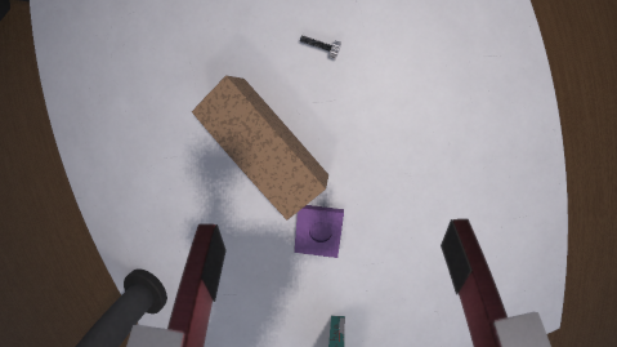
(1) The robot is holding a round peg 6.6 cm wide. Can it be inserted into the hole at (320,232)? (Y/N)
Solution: N
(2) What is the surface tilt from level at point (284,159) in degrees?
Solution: 0
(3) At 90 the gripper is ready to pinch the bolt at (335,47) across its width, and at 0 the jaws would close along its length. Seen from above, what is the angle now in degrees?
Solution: 21
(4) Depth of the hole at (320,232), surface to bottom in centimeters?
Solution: 0.6
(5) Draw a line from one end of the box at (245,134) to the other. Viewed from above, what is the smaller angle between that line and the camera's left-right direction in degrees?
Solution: 49
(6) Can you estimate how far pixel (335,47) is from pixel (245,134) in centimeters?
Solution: 15.3
